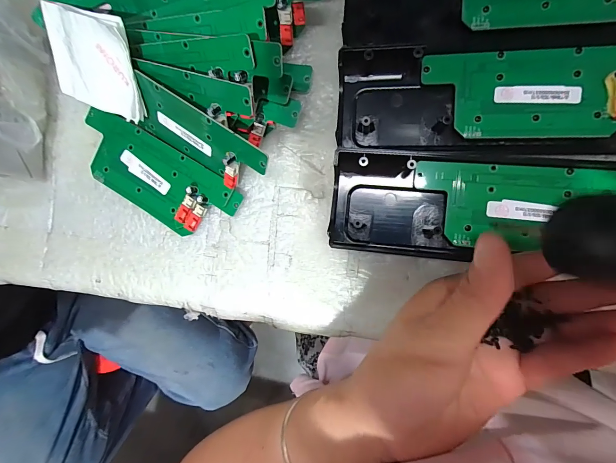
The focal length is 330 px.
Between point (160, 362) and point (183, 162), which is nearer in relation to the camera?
point (183, 162)

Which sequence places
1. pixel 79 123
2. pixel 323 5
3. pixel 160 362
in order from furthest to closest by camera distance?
pixel 160 362 > pixel 79 123 > pixel 323 5

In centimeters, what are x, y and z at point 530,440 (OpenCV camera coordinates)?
(10.8, 10.1, 15.8)

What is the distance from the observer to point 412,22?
0.721 ft

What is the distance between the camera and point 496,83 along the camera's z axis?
0.684ft

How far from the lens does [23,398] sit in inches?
21.27

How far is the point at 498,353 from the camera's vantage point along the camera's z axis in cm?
16.7

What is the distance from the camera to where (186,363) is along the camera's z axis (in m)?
0.507

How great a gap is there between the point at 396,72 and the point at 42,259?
1.072 ft

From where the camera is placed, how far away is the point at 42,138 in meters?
0.275

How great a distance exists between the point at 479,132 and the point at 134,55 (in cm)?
23.6

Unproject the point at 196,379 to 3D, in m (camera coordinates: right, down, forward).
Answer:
(-0.171, 0.226, 0.501)

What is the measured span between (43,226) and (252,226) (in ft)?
0.633

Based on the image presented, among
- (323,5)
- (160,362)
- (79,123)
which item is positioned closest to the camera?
(323,5)

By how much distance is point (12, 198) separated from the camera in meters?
0.281

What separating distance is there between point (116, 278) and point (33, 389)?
1.516ft

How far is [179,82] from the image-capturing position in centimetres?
21.7

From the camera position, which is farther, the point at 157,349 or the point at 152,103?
the point at 157,349

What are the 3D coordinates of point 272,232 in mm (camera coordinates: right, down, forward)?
(-27, 1, 248)

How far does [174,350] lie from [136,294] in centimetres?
27.6

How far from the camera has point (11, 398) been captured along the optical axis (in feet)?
1.742

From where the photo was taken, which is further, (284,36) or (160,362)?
(160,362)

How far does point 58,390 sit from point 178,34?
641 millimetres
